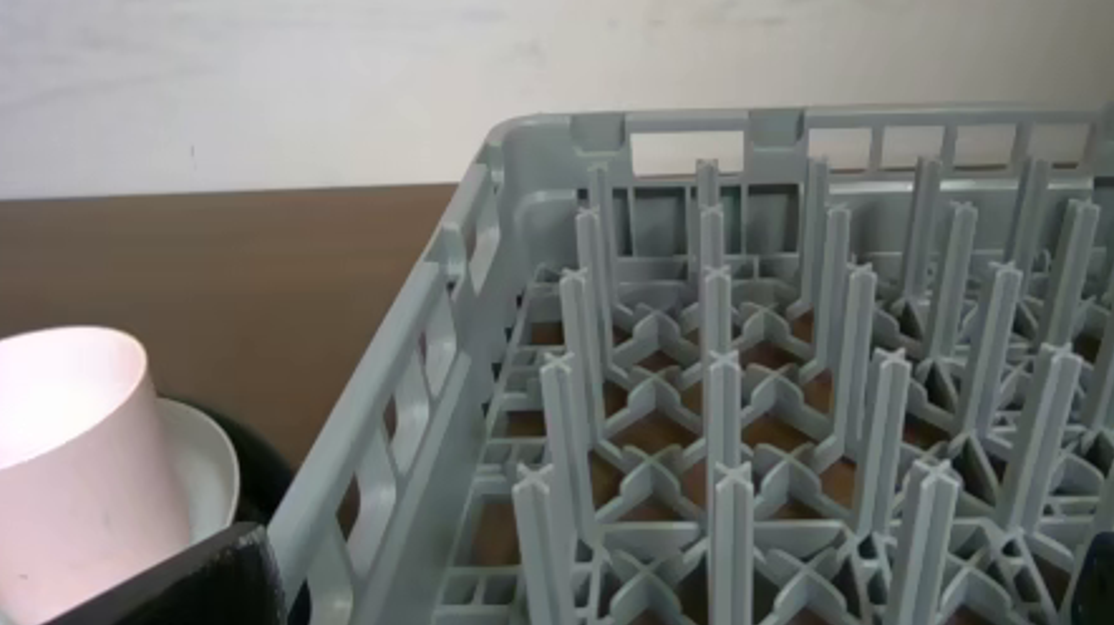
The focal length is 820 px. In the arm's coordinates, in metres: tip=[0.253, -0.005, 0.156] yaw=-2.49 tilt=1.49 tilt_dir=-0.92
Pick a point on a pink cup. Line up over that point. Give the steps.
Pink cup: at (71, 535)
Going straight down, the gripper lands: below the image
Gap right in the image ≈ -0.189 m
Gap up in the image ≈ 0.112 m
Image right, in the arm's axes = (cos(yaw), sin(yaw)) = (cos(-2.49), sin(-2.49)) = (-0.795, -0.606)
Image up, in the arm's axes = (-sin(yaw), cos(yaw)) = (0.606, -0.795)
Move = gap right × image right + gap up × image up = -0.189 × (-0.795, -0.606) + 0.112 × (0.606, -0.795) = (0.218, 0.025) m
Target = tip + move = (0.253, -0.005) + (0.218, 0.025) = (0.471, 0.020) m
Length of the move = √(0.218² + 0.025²) = 0.219 m
Lined up to begin with (within 0.02 m)? 0.219 ≥ 0.02, so no
